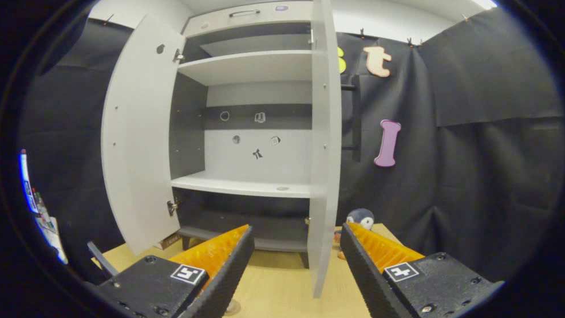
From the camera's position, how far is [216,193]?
33.35 inches

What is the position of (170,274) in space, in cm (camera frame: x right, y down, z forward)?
(-5.7, 6.6, 6.1)

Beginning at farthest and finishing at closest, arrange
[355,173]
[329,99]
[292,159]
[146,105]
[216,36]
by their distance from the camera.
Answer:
1. [355,173]
2. [292,159]
3. [216,36]
4. [146,105]
5. [329,99]

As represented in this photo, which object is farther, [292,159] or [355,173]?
[355,173]

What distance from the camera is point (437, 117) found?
803 mm

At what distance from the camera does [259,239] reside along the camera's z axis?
586mm

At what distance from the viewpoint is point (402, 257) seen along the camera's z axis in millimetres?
78

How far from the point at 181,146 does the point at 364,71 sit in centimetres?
105.1

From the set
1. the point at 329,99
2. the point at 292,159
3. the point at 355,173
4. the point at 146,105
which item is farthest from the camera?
the point at 355,173

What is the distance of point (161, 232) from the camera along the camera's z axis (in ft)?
1.54

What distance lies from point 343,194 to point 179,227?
86.6 cm

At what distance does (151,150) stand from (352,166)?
3.097 ft

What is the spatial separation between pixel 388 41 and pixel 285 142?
1.08 metres

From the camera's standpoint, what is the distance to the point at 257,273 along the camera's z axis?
19.55 inches

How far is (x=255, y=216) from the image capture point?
31.01 inches

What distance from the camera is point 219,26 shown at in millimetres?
443

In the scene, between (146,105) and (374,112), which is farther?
(374,112)

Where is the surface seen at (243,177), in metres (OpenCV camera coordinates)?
(-0.175, 0.093, 0.807)

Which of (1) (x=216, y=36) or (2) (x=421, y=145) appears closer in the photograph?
(1) (x=216, y=36)

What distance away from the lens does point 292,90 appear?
72.6 centimetres

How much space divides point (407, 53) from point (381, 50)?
198 millimetres

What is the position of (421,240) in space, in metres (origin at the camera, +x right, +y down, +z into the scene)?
(0.950, 0.653, 0.882)

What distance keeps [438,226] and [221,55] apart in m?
1.62
